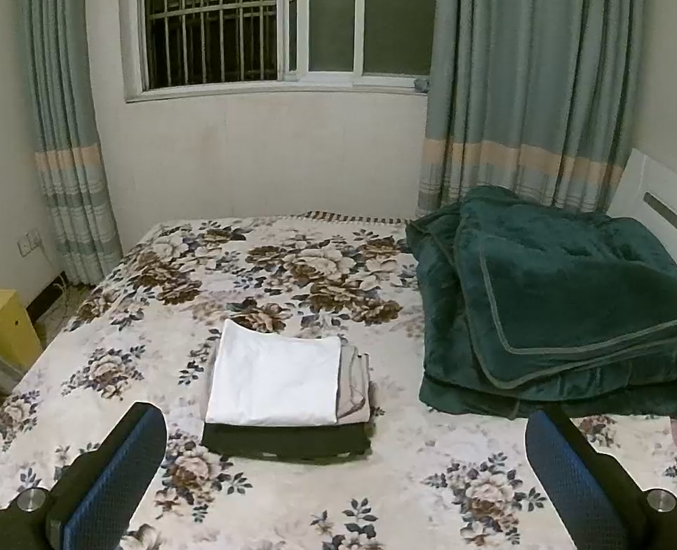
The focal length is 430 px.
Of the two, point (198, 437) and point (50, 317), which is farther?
point (50, 317)

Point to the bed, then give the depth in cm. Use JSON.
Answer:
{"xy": [488, 507], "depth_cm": 70.6}

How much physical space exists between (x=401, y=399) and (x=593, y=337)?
1.437 ft

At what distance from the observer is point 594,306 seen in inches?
30.91

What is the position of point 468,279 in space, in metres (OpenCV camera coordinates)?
(0.260, 0.009, 0.847)

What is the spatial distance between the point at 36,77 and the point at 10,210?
0.625 meters

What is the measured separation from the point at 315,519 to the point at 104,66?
1.903 meters

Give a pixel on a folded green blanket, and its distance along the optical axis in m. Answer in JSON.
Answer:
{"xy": [572, 310], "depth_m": 0.785}

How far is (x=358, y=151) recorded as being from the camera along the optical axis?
5.445 feet

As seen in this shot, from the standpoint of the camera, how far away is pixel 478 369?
808 millimetres

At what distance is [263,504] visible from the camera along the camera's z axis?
28.43 inches

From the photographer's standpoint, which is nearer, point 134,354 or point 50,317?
point 134,354

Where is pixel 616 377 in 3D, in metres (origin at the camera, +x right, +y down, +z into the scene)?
(0.576, 0.212, 0.750)

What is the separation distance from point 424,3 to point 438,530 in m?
1.681

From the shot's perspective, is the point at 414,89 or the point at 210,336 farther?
the point at 414,89

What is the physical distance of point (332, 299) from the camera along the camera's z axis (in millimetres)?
1210

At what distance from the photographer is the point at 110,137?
175.2 centimetres

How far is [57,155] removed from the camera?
5.392 feet

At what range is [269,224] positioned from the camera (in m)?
1.576
